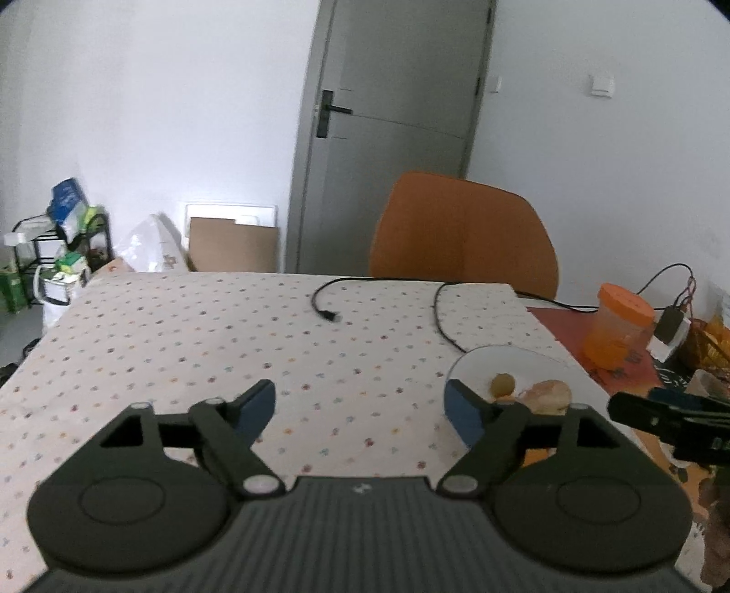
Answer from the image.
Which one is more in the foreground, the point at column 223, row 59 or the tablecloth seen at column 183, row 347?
tablecloth seen at column 183, row 347

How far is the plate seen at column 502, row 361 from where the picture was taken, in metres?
0.330

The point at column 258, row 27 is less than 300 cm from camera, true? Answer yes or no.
yes

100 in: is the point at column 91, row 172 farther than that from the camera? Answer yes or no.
no

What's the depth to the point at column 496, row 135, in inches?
52.5

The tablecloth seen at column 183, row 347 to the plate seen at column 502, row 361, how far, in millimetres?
328

